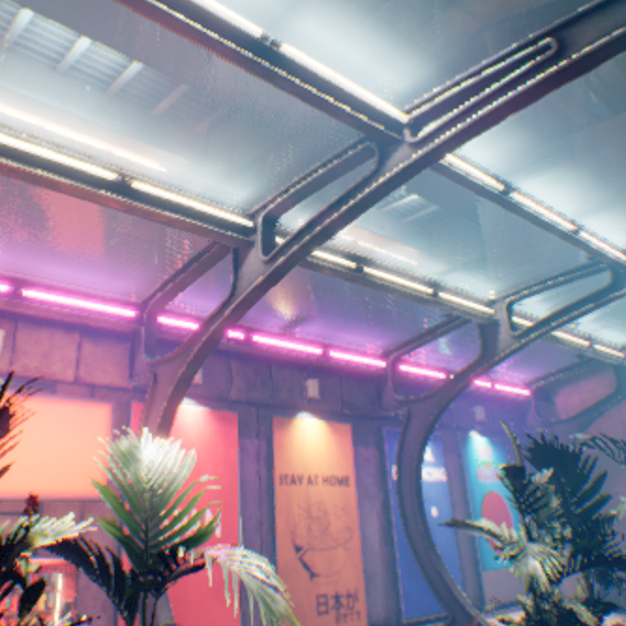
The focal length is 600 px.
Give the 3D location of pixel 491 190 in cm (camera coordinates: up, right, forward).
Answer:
(181, 251, 881)

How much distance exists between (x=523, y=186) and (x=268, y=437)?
15533 millimetres

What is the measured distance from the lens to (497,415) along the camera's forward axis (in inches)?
838

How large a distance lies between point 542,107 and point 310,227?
16699 mm

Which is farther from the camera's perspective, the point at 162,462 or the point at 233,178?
the point at 233,178

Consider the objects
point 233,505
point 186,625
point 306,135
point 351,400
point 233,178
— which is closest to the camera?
point 186,625

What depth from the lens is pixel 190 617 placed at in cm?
1137

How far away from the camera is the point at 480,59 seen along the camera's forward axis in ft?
50.2

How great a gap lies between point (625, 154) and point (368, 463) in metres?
14.1

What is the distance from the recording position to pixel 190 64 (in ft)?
50.9

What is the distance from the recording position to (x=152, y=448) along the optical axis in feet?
19.2

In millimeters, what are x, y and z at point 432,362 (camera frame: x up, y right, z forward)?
(-1378, 3496, 19383)

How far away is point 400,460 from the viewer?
15.3 meters

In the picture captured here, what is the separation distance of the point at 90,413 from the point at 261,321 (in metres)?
5.04

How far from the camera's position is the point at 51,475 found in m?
9.85

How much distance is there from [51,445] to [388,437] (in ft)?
30.4

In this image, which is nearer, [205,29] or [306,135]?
[205,29]

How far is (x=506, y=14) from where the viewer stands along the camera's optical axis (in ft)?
48.3

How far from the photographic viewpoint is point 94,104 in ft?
58.5

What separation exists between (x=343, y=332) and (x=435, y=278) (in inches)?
619

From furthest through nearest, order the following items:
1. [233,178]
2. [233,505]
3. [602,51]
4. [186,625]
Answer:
[233,178] → [233,505] → [186,625] → [602,51]

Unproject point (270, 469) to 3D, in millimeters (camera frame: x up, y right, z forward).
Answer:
(-3290, -1014, 13561)

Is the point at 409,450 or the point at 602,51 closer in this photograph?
the point at 602,51
